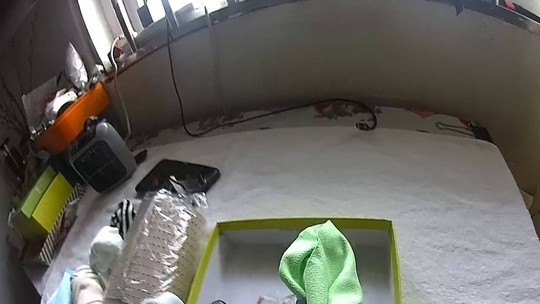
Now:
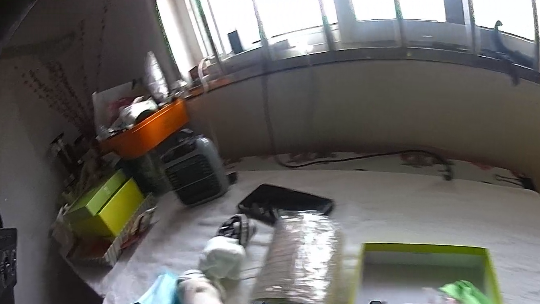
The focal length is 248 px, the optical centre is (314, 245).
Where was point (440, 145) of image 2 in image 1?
[365, 92]
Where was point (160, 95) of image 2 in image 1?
[81, 83]
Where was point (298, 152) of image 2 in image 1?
[209, 118]
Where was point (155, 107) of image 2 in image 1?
[75, 97]
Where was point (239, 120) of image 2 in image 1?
[152, 94]
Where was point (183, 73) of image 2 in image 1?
[102, 56]
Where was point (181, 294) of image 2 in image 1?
[72, 293]
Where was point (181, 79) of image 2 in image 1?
[99, 63]
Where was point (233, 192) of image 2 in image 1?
[138, 172]
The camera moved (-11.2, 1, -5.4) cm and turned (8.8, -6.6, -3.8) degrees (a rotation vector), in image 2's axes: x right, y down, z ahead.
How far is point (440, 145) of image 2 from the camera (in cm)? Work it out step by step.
Match in image 1: (365, 92)
Lens distortion: too large to triangulate
Depth by eye ≈ 42.5 cm
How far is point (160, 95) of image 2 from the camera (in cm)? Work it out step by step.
Match in image 1: (81, 83)
Lens distortion: too large to triangulate
Depth by eye ≈ 47.1 cm
